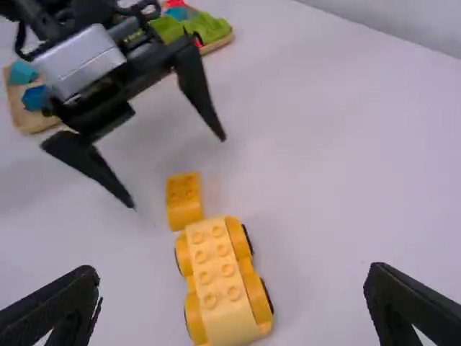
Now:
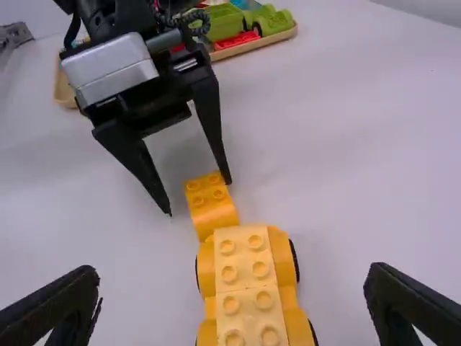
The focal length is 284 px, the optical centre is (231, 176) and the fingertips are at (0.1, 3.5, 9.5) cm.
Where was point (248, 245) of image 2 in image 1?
[212, 234]
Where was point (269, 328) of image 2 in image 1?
[232, 287]
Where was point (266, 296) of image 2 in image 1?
[228, 267]
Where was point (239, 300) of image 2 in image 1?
[210, 273]
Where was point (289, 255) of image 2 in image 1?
[243, 236]
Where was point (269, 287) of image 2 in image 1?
[230, 261]
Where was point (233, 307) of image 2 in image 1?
[207, 278]
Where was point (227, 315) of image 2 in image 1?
[203, 284]
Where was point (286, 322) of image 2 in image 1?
[244, 281]
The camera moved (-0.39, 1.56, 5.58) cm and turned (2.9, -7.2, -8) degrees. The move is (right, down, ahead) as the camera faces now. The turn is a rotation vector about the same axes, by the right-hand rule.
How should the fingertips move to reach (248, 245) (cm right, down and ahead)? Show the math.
In image 1: (212, 234)
Lens distortion: small
Without the rotation = (212, 234) rotated by (-2.9, 7.2, 8) degrees = (239, 248)
Disparity in x = 239 - 248 = -9 px, too small to triangulate
Estimated depth ≈ 15.6 cm
Right of the camera = (x - centre x) * depth / focal length = (248 - 231) * 15.6 / 284 = 0.9 cm
Down from the camera = (y - centre y) * depth / focal length = (245 - 176) * 15.6 / 284 = 3.8 cm
From the fingertips = (right, down, depth) - fingertips = (0.9, 3.8, 15.6) - (0.1, 3.5, 9.5) = (0.8, 0.3, 6.1) cm
If I closed now, would that point be between the fingertips? no
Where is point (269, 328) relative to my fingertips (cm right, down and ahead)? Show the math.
In image 1: (232, 287)
Lens distortion: small
Without the rotation = (232, 287) rotated by (-2.9, 7.2, 8) degrees = (251, 306)
Disparity in y = 306 - 328 = -22 px
Pixels from centre = 306 - 176 = 130 px
Depth = (focal length * move down - pixels from centre * move ahead) / disparity = (284 * 1.56 - 130 * 5.58) / (-22) = (443.04 - 725.4) / (-22) = -282.36 / (-22) = 12.8 cm
Right of the camera = (x - centre x) * depth / focal length = (269 - 231) * 12.8 / 284 = 1.7 cm
Down from the camera = (y - centre y) * depth / focal length = (328 - 176) * 12.8 / 284 = 6.9 cm
From the fingertips = (right, down, depth) - fingertips = (1.7, 6.9, 12.8) - (0.1, 3.5, 9.5) = (1.6, 3.4, 3.3) cm
If I closed now, would that point be between the fingertips? no
